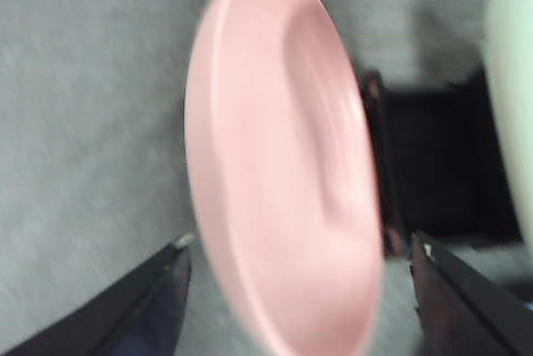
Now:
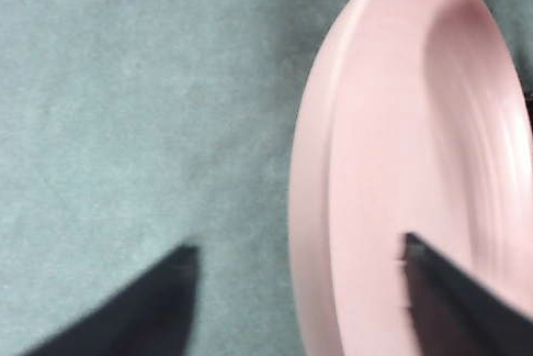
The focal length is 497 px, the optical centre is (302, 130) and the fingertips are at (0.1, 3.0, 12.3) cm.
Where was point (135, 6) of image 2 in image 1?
[20, 3]
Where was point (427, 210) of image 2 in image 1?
[290, 177]
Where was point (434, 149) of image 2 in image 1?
[292, 123]
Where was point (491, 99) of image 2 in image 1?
[334, 86]
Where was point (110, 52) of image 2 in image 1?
out of view
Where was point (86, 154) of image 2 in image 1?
out of view
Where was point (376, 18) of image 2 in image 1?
[243, 7]
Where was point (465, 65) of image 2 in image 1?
[313, 57]
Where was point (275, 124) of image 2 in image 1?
[157, 112]
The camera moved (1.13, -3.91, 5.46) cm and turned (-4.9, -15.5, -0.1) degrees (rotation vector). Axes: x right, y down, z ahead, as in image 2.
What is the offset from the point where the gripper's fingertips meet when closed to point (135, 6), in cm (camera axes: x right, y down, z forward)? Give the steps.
Match in image 1: (20, 3)
Lens distortion: small
With the camera's turn undone = (20, 3) rotated by (4.9, 15.5, 0.1) degrees = (173, -28)
Parallax in x = 173 − 135 = 38 px
Pixels from centre = 173 − 302 = -129 px
Depth = (focal length × move right − pixels from centre × move ahead) / parallax = (497 × 1.13 − (-129) × 5.46) / 38 = (561.61 − (-704.34)) / 38 = 1265.95 / 38 = 33.3 cm
Right of the camera = (x − centre x) × depth / focal length = (135 − 302) × 33.3 / 497 = -11.2 cm
Down from the camera = (y − centre y) × depth / focal length = (6 − 130) × 33.3 / 497 = -8.3 cm
Offset = (right, down, depth) − fingertips = (-11.2, -8.3, 33.3) − (0.1, 3.0, 12.3) = (-11.3, -11.3, 21.0) cm
Between the fingers? no
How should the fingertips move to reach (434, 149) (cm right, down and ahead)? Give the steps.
Match in image 1: (292, 123)
Lens distortion: small
With the camera's turn undone = (292, 123) rotated by (4.9, 15.5, 0.1) degrees = (430, 79)
Parallax in y = 79 − 149 = -70 px
Pixels from centre = 79 − 130 = -51 px
Depth = (focal length × move down − pixels from centre × move ahead) / parallax = (497 × (-3.91) − (-51) × 5.46) / (-70) = (-1943.27 − (-278.46)) / (-70) = -1664.81 / (-70) = 23.8 cm
Right of the camera = (x − centre x) × depth / focal length = (434 − 302) × 23.8 / 497 = 6.3 cm
Down from the camera = (y − centre y) × depth / focal length = (149 − 130) × 23.8 / 497 = 0.9 cm
Offset = (right, down, depth) − fingertips = (6.3, 0.9, 23.8) − (0.1, 3.0, 12.3) = (6.2, -2.1, 11.5) cm
Between the fingers? no
